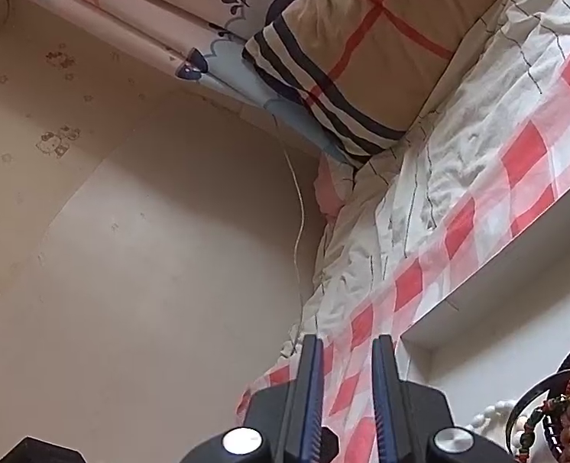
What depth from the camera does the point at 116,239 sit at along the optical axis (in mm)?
1074

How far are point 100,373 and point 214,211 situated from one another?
19.73 inches

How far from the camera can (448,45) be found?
2.418 ft

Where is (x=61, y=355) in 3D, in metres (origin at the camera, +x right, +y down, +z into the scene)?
(-0.475, 0.253, 0.885)

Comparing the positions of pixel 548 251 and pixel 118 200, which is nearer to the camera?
pixel 548 251

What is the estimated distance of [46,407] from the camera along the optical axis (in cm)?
81.4

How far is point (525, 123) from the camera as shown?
42.0 centimetres

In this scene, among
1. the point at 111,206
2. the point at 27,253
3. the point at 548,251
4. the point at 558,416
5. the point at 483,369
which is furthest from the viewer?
the point at 111,206

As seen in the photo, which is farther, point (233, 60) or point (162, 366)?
point (233, 60)

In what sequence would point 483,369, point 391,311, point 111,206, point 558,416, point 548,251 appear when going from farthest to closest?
point 111,206, point 391,311, point 483,369, point 548,251, point 558,416

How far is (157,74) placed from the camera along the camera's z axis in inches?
54.50

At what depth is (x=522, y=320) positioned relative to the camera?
0.925 ft

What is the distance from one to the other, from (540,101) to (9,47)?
1.591 m

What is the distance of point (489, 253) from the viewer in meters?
0.401

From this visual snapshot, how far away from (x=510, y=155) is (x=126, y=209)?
3.053 ft

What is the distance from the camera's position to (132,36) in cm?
103.3

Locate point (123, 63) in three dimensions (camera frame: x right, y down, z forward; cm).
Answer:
(-53.7, -54.1, 140.1)

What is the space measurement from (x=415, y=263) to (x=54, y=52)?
1.383 meters

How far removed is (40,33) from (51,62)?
7.25 inches

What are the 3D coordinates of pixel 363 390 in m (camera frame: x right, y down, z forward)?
(0.087, 0.183, 0.513)

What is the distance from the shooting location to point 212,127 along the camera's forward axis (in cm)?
135.1

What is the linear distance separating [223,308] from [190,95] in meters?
0.703

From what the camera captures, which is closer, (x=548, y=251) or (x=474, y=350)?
(x=548, y=251)
